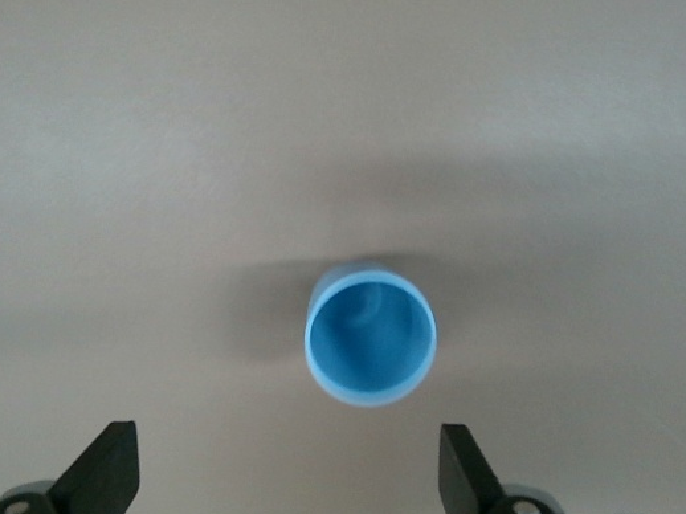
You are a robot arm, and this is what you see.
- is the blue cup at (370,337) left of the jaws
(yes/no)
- no
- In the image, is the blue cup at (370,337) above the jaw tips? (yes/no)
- Yes.
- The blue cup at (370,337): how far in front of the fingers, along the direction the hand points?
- 218 millimeters more.
